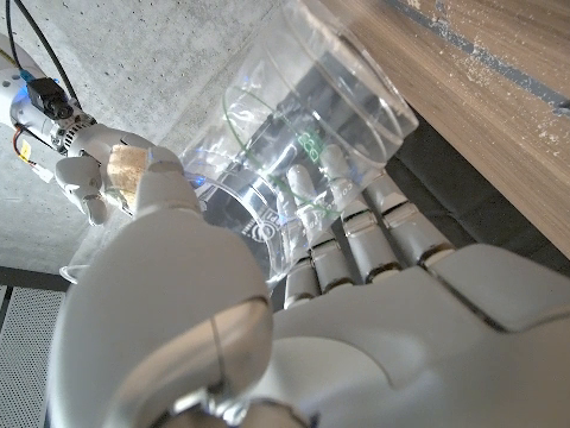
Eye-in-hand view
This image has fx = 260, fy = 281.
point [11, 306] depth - 1091 mm
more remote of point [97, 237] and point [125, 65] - point [97, 237]
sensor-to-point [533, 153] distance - 297 mm
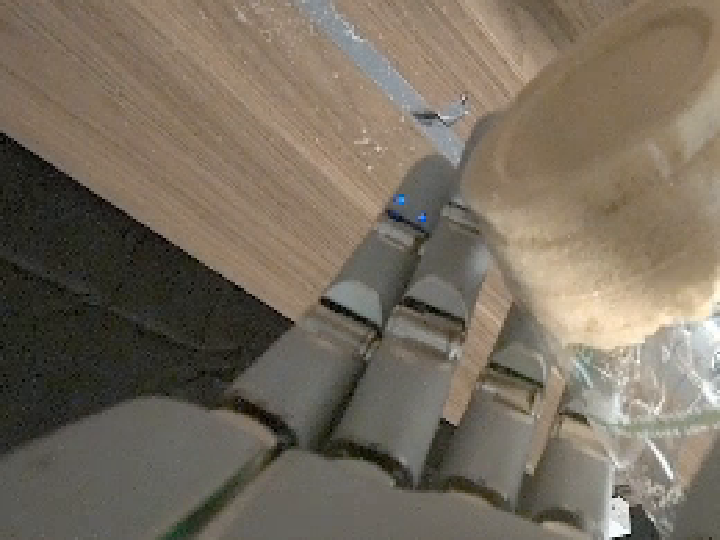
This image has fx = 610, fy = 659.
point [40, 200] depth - 579 mm
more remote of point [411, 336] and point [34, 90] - point [34, 90]
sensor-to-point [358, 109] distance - 478 mm
